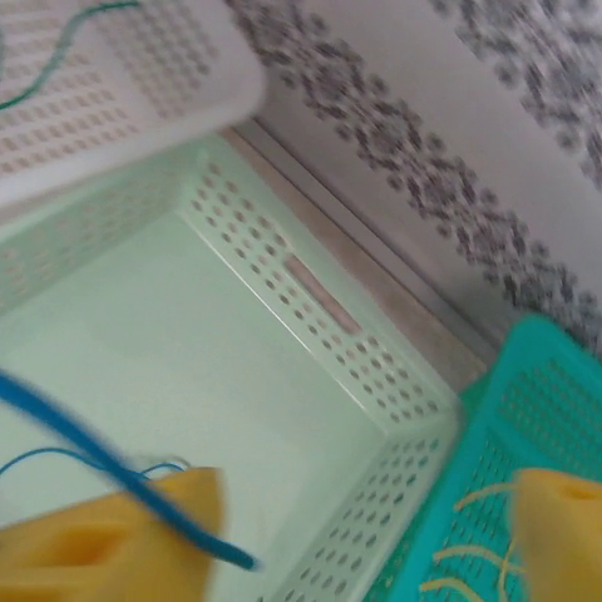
**Question:** Is the white basket at column 153, row 75 located right or left of the gripper in the camera view?
**Answer:** left

**Question:** The gripper stays where it is. In which sideways direction in the picture should the pale green basket at column 167, row 300 be moved to line up with it?
**Answer:** right

**Question:** Looking from the pale green basket at column 167, row 300 in the image, is the white basket at column 153, row 75 up or down?
**Answer:** up

